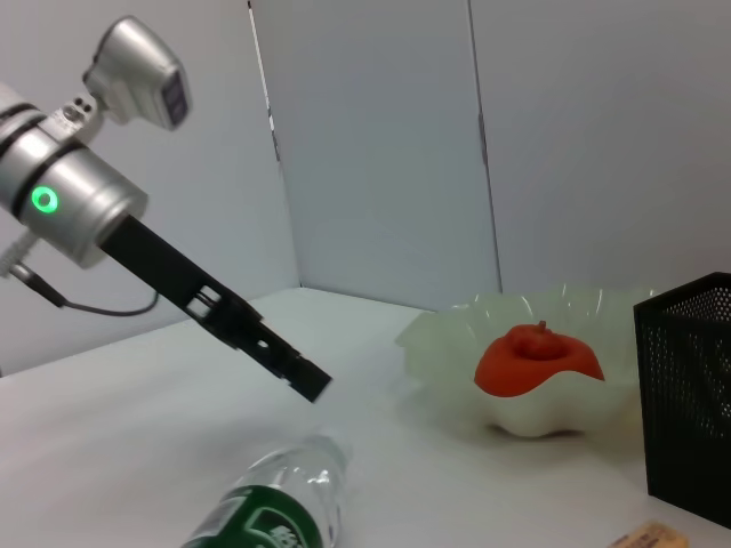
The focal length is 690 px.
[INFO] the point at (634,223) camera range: 54.9cm
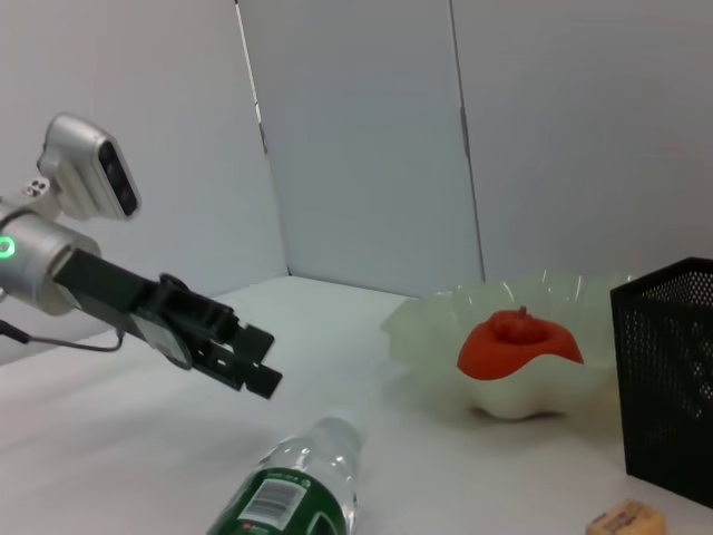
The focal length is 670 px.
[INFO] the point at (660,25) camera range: 47.6cm
